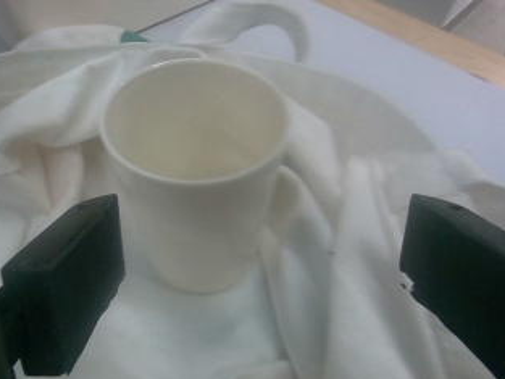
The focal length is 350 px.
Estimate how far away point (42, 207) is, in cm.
20.1
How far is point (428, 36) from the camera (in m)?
0.410
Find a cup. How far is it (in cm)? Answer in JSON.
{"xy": [194, 124], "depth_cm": 17.4}
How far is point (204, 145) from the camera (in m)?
0.182
